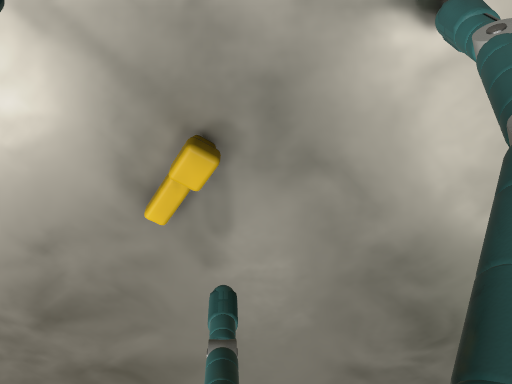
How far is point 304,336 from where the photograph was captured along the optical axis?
29.2 cm

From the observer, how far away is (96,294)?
0.264 m

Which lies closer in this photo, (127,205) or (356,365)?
(127,205)

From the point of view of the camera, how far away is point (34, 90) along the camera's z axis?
181 mm

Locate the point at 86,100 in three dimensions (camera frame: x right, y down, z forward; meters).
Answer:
(-0.075, -0.040, 0.184)

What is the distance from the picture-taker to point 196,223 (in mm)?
228

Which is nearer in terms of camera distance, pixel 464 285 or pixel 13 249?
pixel 13 249

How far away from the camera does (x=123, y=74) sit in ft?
0.579

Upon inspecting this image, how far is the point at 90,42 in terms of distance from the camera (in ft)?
0.553

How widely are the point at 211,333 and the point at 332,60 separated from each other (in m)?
0.135

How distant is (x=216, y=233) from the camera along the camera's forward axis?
0.762ft

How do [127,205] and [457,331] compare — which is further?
[457,331]

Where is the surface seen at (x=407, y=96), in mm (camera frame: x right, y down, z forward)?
(67, -42, 183)

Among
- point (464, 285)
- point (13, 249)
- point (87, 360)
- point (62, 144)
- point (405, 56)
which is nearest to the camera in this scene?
point (405, 56)

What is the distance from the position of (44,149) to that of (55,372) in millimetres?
207

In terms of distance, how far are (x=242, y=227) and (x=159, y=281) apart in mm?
69

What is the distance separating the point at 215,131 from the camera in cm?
19.3

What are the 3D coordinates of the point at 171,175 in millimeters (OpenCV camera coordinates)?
(-38, -7, 188)

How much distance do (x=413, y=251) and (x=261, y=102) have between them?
12.9 cm

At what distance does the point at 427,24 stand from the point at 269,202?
10.9cm

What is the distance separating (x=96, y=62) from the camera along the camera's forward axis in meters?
0.173

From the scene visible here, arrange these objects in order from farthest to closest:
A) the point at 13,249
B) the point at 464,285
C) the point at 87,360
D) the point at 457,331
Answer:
1. the point at 87,360
2. the point at 457,331
3. the point at 464,285
4. the point at 13,249

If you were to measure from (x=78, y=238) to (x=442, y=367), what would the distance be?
0.278 meters
